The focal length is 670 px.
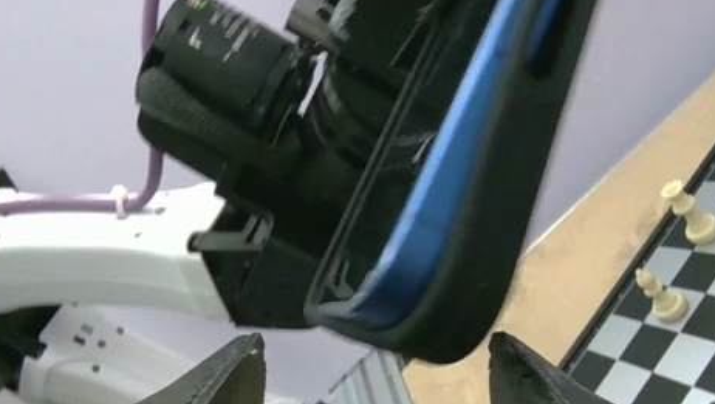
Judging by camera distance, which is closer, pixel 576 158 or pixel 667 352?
pixel 667 352

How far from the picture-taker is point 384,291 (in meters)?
0.096

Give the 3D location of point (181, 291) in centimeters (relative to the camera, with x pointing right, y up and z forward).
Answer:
(-9.1, -4.7, 35.0)

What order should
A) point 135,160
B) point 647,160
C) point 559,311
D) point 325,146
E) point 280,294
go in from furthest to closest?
1. point 135,160
2. point 647,160
3. point 559,311
4. point 280,294
5. point 325,146

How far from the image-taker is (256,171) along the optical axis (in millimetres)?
299

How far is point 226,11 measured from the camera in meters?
0.289

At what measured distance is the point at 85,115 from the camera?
0.715m

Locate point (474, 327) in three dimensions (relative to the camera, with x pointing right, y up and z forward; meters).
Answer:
(0.018, -0.019, 0.099)

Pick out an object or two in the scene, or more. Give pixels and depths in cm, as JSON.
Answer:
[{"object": "black phone case", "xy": [491, 220], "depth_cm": 9.5}]

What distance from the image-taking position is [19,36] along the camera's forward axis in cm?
69.1

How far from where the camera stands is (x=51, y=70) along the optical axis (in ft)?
2.302

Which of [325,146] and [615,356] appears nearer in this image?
[325,146]

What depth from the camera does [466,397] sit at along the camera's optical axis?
0.630 meters

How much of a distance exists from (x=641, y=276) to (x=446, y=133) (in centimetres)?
42.9

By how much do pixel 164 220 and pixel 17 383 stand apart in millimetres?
191

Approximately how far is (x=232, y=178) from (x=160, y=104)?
43mm

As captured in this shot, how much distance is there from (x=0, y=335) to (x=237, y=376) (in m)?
0.371

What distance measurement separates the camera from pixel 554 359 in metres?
0.573
